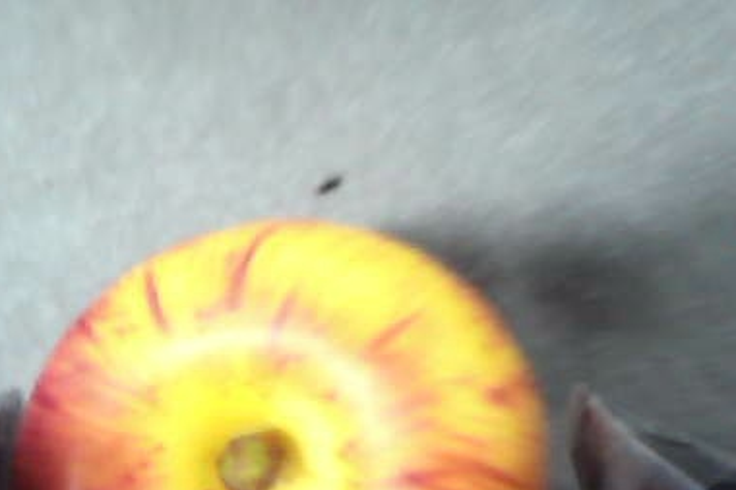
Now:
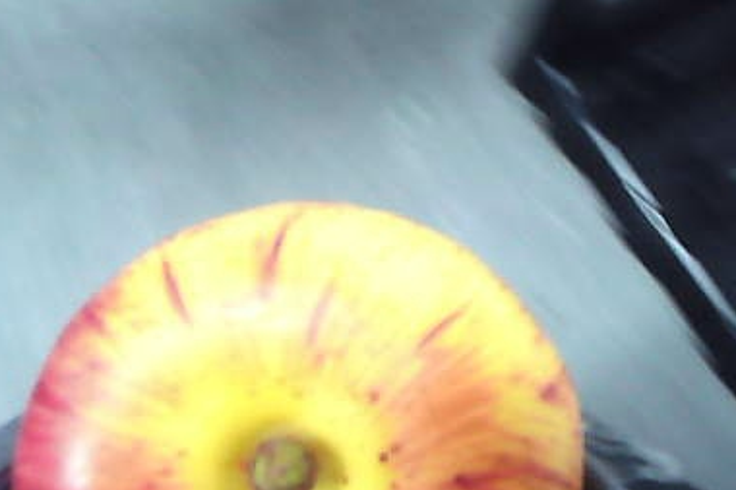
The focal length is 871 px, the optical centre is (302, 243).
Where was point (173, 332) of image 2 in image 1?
moved
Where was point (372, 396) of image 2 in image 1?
moved
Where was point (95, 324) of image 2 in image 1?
moved
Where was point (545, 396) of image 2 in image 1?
moved
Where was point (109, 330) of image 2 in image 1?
moved
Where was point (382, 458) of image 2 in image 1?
moved
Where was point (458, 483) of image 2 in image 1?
moved
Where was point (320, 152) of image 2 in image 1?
out of view
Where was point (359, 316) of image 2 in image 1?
moved
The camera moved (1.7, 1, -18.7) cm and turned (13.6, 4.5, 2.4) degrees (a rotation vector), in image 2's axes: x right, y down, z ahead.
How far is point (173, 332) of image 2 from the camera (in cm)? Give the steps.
Same point in image 1: it moved, so can't triangulate
Estimated depth ≈ 9.8 cm
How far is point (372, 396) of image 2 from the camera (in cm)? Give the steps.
Same point in image 1: it moved, so can't triangulate
Estimated depth ≈ 9.4 cm
